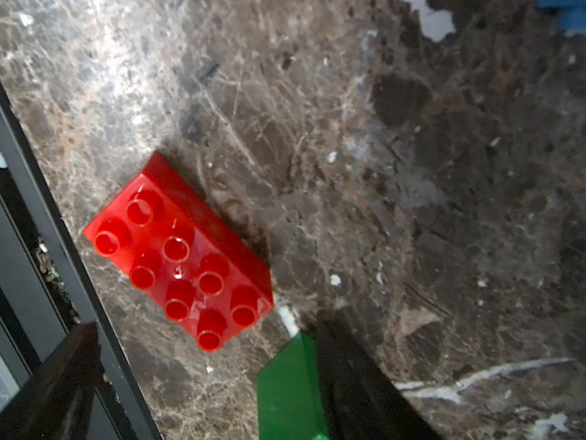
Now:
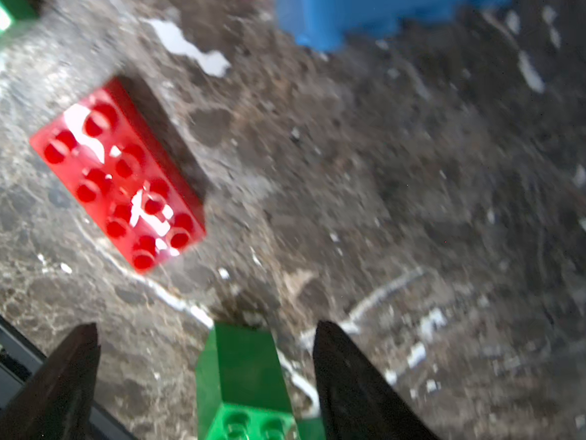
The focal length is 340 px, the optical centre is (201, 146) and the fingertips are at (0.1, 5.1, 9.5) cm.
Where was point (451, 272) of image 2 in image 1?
out of view
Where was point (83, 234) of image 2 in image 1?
[199, 179]
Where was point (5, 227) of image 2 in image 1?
[118, 141]
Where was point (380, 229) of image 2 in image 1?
[540, 293]
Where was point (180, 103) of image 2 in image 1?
[376, 60]
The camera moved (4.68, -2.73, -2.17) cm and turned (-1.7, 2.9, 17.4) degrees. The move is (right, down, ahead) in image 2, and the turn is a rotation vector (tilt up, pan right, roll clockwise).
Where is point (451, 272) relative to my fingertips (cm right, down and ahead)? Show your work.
Same point in image 1: out of view, so can't triangulate
Estimated depth ≈ 16.5 cm
Right of the camera ≈ 12.1 cm
Down from the camera ≈ 5.7 cm
From the fingertips = (right, down, depth) − fingertips = (12.1, 5.7, 16.5) − (0.1, 5.1, 9.5) = (12.0, 0.6, 7.0) cm
Is that point where the fingertips would close? no
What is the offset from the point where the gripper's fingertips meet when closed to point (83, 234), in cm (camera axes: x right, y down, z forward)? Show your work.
Same point in image 1: (199, 179)
Lens distortion: small
With the camera's turn undone = (199, 179) rotated by (1.7, -2.9, -17.4) degrees = (190, 171)
Shift in x = 190 − 83 = 107 px
Pixels from centre = 190 − 201 = -11 px
Depth = (focal length × move right − pixels from centre × move ahead) ÷ shift = (340 × 4.68 − (-11) × (-2.17)) ÷ 107 = (1591.2 − 23.87) ÷ 107 = 1567.33 ÷ 107 = 14.6 cm
Right of the camera ≈ -5.1 cm
Down from the camera ≈ 3.6 cm
From the fingertips = (right, down, depth) − fingertips = (-5.1, 3.6, 14.6) − (0.1, 5.1, 9.5) = (-5.2, -1.5, 5.1) cm
Is that point where the fingertips would close? no
